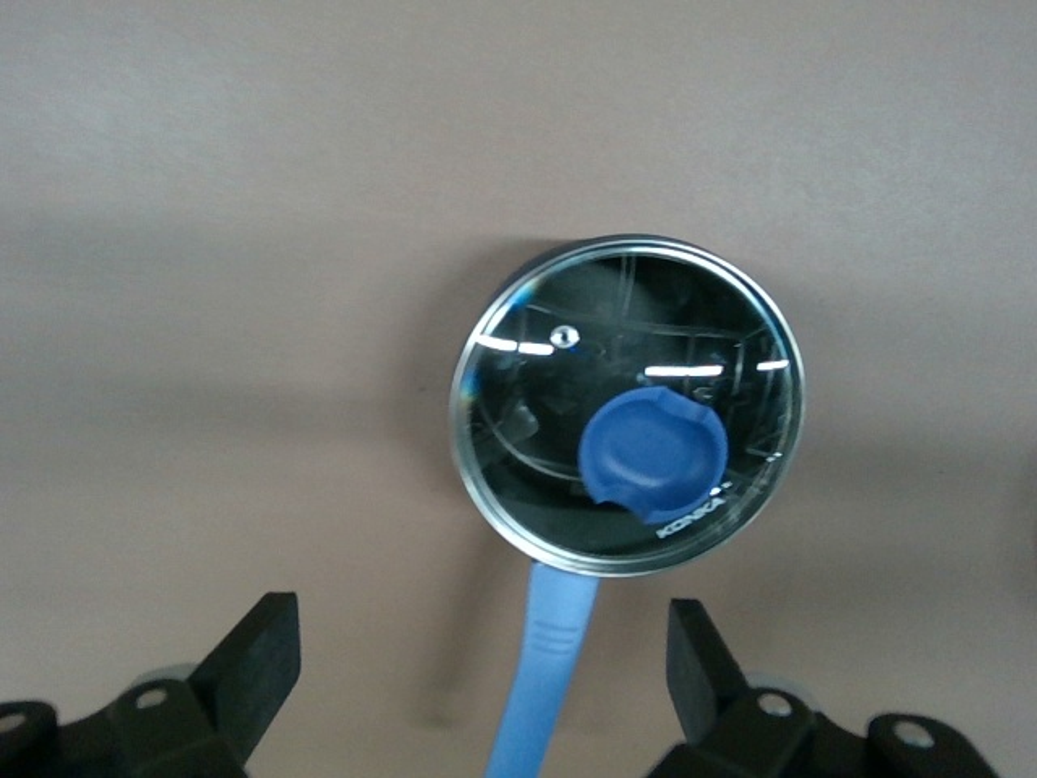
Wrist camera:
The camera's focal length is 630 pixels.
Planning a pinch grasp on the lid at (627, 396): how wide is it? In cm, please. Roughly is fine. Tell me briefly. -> The lid at (627, 396): about 17 cm.
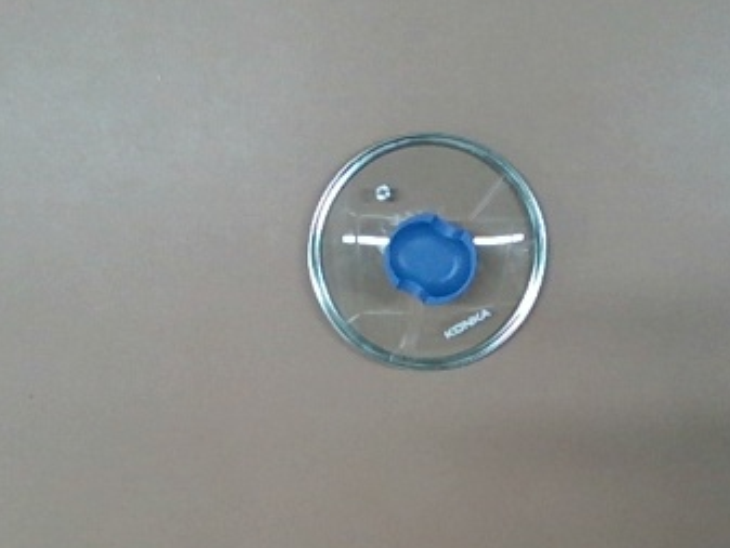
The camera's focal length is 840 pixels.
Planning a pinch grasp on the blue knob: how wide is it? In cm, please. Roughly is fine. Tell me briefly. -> The blue knob: about 6 cm.
